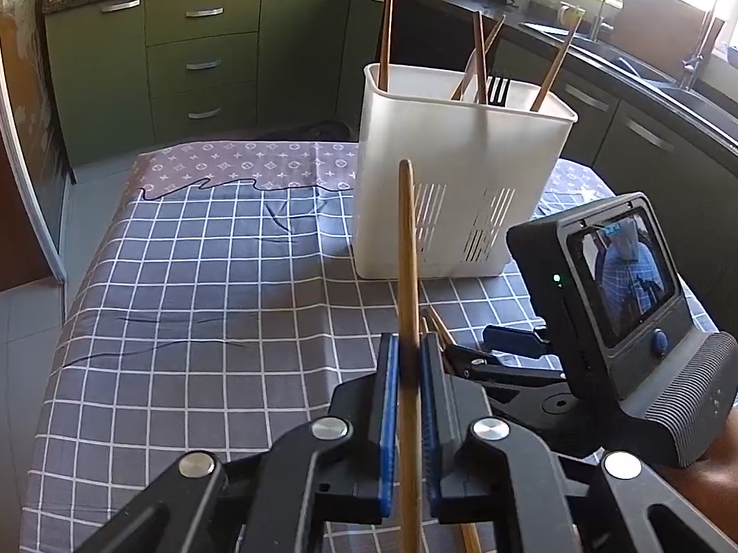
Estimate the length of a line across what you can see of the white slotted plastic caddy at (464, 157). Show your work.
Actual size ≈ 15.6 cm
Endpoints: (455, 277), (471, 82)
Size in the image = √((471 - 455)² + (277 - 82)²) = 196 px
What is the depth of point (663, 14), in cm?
106.5
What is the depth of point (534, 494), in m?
0.061
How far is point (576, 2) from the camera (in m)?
1.345
